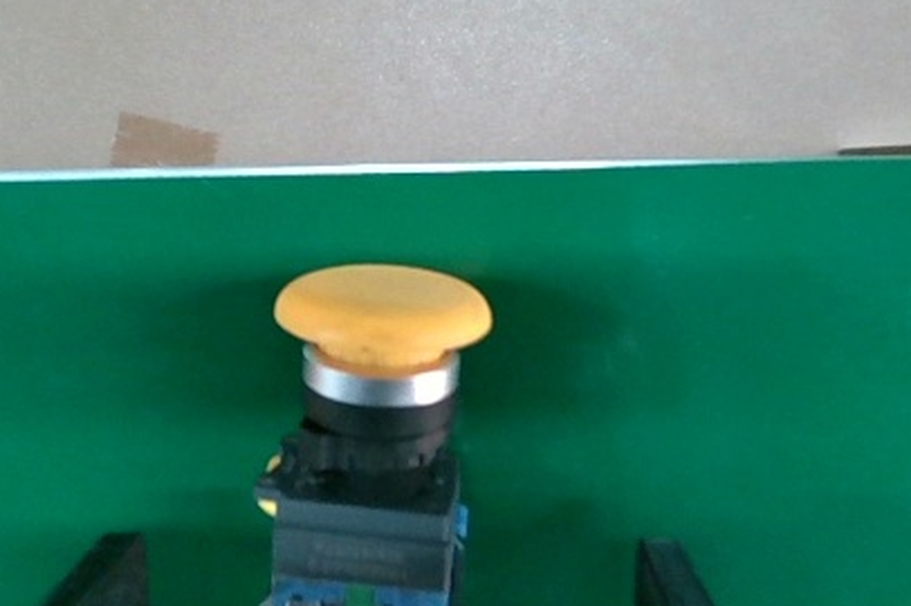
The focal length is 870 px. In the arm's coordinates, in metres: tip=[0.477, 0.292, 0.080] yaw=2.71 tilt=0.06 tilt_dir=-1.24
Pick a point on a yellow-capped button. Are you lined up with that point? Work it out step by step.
Yellow-capped button: at (373, 450)
Going straight down, the gripper lands at: (399, 564)
Offset right in the picture ≈ -0.003 m
Offset up in the picture ≈ 0.026 m
Picture right, in the arm's axes = (cos(yaw), sin(yaw)) = (cos(2.71), sin(2.71)) = (-0.908, 0.418)
Picture up, in the arm's axes = (-sin(yaw), cos(yaw)) = (-0.418, -0.908)
Move = offset right × picture right + offset up × picture up = -0.003 × (-0.908, 0.418) + 0.026 × (-0.418, -0.908) = (-0.008, -0.025) m
Goal = tip + move = (0.477, 0.292) + (-0.008, -0.025) = (0.469, 0.267) m
Length of the move = √((-0.008)² + (-0.025)²) = 0.026 m
Lined up (within 0.02 m)? 0.026 ≥ 0.02, so no
